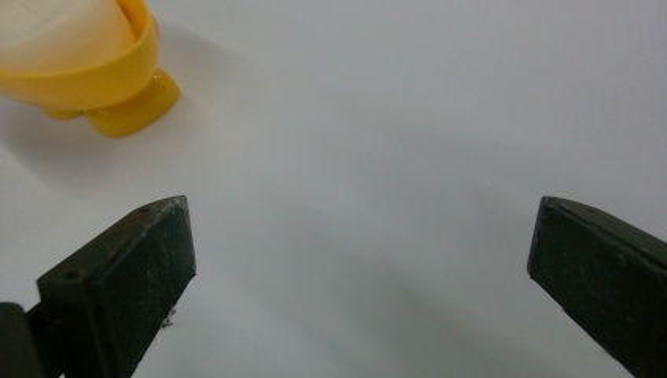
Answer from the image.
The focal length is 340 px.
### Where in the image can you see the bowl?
(110, 77)

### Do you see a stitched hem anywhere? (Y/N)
N.

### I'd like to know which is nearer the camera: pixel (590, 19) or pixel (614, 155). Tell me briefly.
Pixel (614, 155) is the nearer one.

